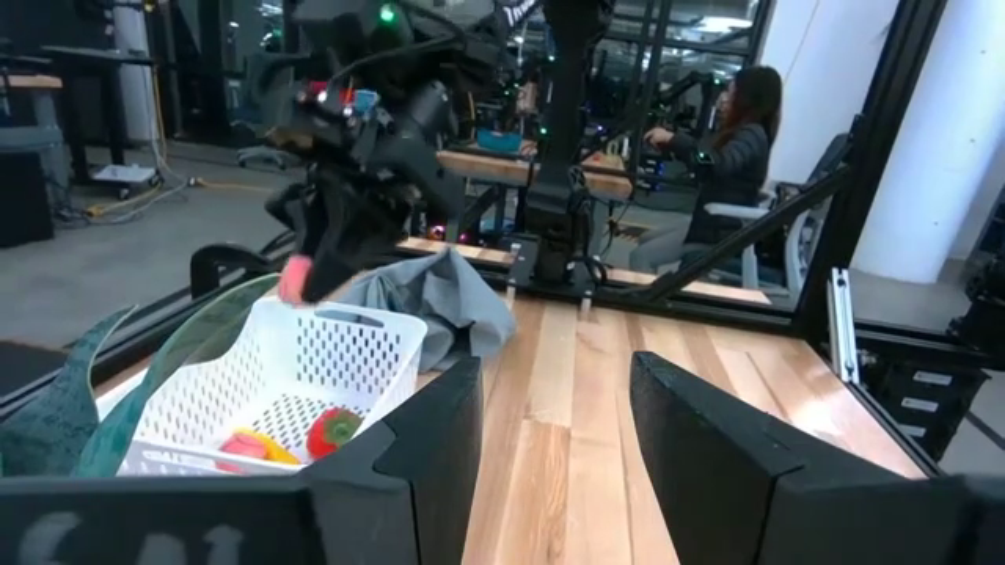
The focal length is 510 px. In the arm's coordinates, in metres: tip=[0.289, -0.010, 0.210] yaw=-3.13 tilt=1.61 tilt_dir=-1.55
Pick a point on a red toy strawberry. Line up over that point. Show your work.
Red toy strawberry: at (336, 424)
Where the gripper would land: below the picture
Error right in the picture: about -0.110 m
Error up in the picture: about 0.220 m
Picture right, in the arm's axes = (cos(yaw), sin(yaw)) = (cos(-3.13), sin(-3.13)) = (-1.000, -0.012)
Picture up, in the arm's axes = (-sin(yaw), cos(yaw)) = (0.012, -1.000)
Move = error right * picture right + error up * picture up = -0.110 * (-1.000, -0.012) + 0.220 * (0.012, -1.000) = (0.113, -0.219) m
Goal = tip + move = (0.289, -0.010) + (0.113, -0.219) = (0.402, -0.229) m
Distance to move = sqrt(0.113^2 + (-0.219)^2) = 0.246 m
Lined up before moving (within 0.02 m)? 0.246 >= 0.02, so no
